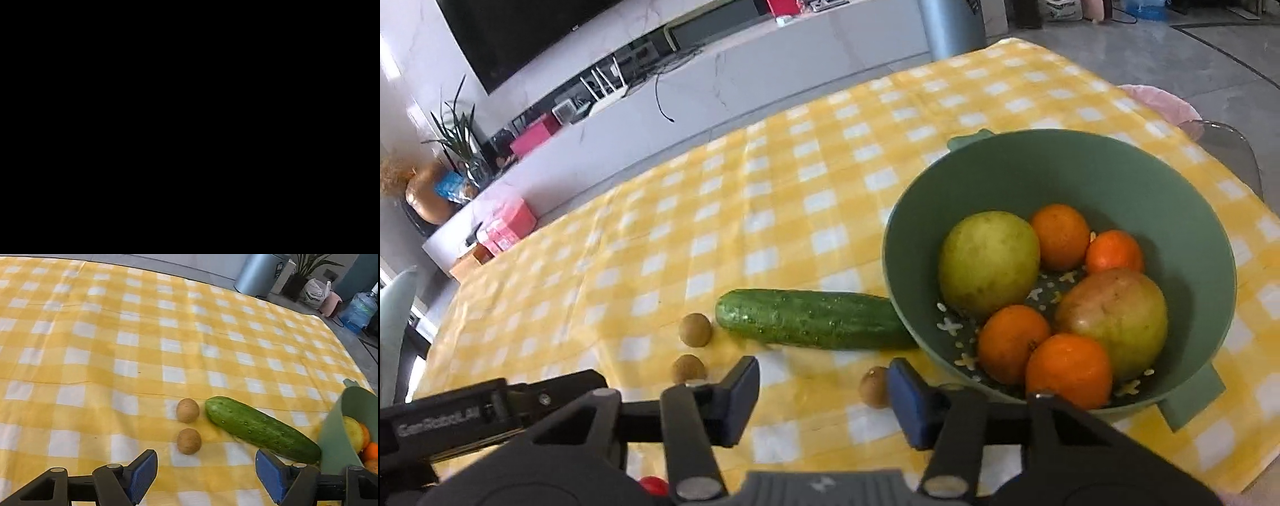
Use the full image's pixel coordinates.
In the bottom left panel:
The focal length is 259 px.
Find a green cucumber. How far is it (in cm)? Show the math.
Pixel: (262, 428)
Endpoints: (255, 446), (269, 416)
Apparent size = √((269 − 255)² + (446 − 416)²) = 33 px
Physical size ≈ 3.8 cm
Depth = focal length × physical size ÷ apparent size = 259 × 3.8 ÷ 33 = 29.8 cm
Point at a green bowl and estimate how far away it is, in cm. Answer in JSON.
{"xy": [336, 425], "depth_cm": 27.7}
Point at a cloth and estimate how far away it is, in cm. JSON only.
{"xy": [67, 342], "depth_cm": 28.5}
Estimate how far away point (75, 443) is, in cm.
21.8
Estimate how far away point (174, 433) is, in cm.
27.1
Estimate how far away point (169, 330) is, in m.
0.385
